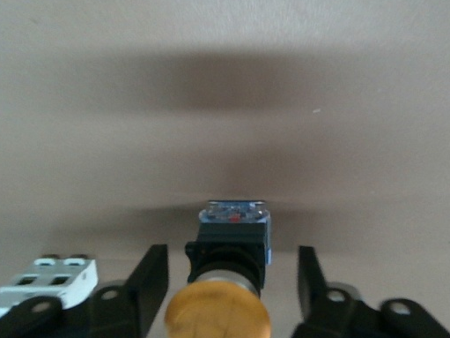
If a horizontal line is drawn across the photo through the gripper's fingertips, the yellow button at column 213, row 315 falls below it.
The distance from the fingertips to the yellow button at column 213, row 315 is 4.8 centimetres.
